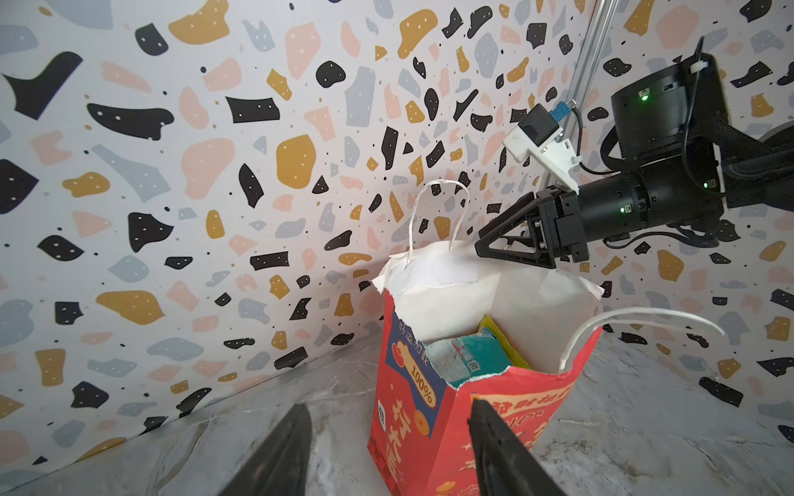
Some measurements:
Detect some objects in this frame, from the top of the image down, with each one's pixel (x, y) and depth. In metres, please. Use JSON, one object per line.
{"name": "teal plastic package", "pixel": [457, 361], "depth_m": 0.338}
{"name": "red paper bag", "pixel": [419, 442], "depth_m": 0.255}

